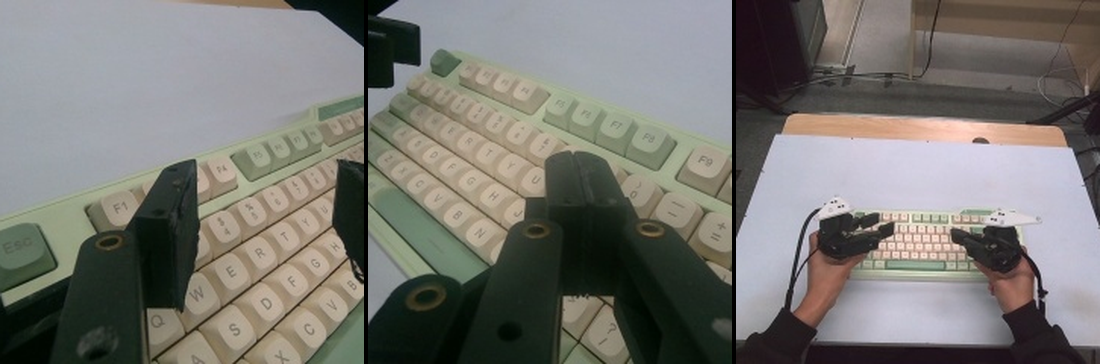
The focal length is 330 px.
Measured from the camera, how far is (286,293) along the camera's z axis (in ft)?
0.46

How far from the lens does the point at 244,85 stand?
0.31 metres

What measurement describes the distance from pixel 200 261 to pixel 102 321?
0.289 feet

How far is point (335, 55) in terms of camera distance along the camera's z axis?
43.0 centimetres

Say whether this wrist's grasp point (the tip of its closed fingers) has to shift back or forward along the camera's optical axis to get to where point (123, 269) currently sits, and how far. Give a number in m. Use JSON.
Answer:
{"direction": "back", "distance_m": 0.042}

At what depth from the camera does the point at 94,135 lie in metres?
0.22

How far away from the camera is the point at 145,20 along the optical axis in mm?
336

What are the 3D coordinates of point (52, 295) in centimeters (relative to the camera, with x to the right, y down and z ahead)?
(-2.6, 2.3, 7.1)

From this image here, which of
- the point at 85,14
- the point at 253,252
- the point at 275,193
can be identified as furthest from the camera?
the point at 85,14

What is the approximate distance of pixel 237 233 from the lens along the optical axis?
15.0 centimetres

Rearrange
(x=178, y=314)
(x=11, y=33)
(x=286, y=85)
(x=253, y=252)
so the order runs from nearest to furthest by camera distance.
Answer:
(x=178, y=314)
(x=253, y=252)
(x=11, y=33)
(x=286, y=85)

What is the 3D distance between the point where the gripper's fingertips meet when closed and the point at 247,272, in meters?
0.05

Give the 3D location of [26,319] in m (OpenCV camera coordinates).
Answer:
(-0.029, 0.026, 0.068)

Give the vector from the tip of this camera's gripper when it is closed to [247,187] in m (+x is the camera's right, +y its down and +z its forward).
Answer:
(0.009, 0.001, 0.069)

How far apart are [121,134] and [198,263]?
0.12m

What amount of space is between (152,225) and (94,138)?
0.15 metres

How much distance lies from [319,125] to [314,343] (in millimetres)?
155

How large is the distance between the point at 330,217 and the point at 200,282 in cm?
9.0

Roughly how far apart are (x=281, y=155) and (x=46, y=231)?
0.13 meters

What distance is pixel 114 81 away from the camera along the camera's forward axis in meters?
0.26

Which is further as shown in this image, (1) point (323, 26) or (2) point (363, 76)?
(1) point (323, 26)

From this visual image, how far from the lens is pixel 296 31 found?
0.44 metres

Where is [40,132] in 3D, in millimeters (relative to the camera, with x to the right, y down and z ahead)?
(-82, -29, 207)

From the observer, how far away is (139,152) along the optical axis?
217 mm

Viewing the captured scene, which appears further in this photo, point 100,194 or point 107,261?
point 100,194

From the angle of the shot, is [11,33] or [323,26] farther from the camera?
[323,26]

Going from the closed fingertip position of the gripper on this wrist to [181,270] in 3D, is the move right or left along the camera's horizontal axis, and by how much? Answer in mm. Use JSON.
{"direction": "left", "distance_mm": 27}
